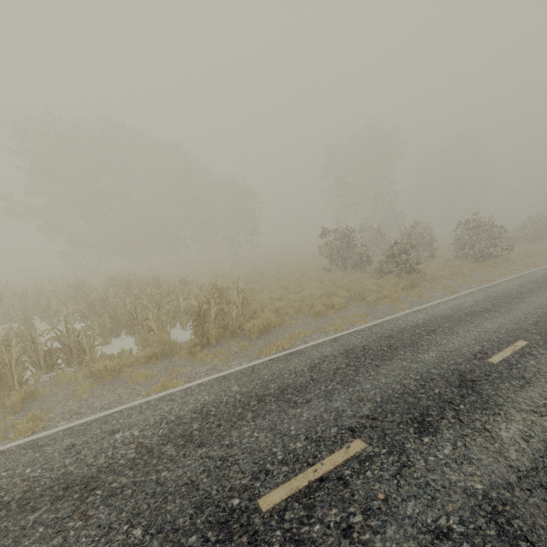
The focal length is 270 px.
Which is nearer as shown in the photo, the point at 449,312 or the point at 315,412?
the point at 315,412

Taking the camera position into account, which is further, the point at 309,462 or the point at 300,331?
the point at 300,331

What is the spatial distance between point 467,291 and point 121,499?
565 inches

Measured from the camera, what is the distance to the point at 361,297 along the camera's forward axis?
13281 mm

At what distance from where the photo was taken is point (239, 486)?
360 cm

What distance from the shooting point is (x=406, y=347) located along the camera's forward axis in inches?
285

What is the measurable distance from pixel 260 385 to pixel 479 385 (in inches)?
173

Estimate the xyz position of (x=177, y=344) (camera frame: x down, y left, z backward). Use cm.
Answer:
(225, 307, -872)

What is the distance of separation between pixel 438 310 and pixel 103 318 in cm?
1273

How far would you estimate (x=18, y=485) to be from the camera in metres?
3.94

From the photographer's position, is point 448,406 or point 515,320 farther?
point 515,320

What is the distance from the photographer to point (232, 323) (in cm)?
991

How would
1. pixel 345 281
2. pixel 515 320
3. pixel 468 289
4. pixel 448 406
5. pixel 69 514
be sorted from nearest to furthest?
pixel 69 514 → pixel 448 406 → pixel 515 320 → pixel 468 289 → pixel 345 281

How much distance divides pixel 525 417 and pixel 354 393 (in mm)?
2662

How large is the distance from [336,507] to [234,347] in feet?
19.3

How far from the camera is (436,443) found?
4.05 metres

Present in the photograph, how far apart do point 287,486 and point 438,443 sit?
2332 mm

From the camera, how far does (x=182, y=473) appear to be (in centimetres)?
389

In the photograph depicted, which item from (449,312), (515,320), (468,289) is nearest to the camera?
(515,320)

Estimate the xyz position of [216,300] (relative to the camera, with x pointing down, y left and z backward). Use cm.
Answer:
(105, 222, -1070)

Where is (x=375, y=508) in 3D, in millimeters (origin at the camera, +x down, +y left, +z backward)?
(2743, -1190, -3186)

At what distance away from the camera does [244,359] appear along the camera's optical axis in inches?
310

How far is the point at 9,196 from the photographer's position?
29047 mm
